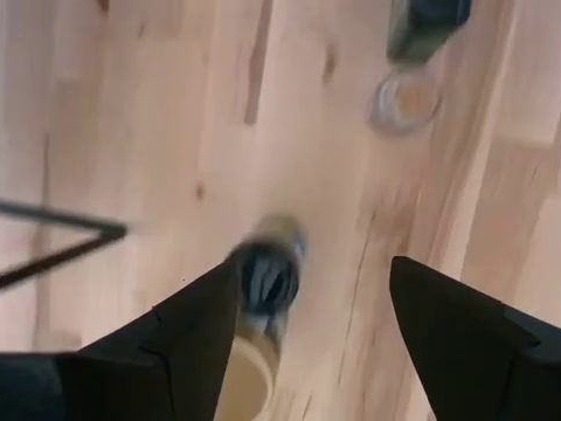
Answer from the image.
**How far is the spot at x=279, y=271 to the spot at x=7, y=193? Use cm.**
27.7

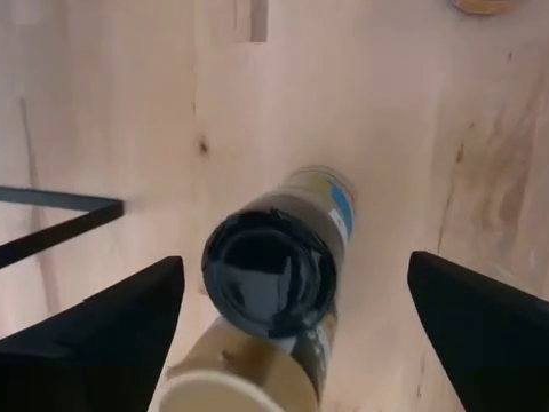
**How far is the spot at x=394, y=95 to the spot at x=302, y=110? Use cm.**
4.8

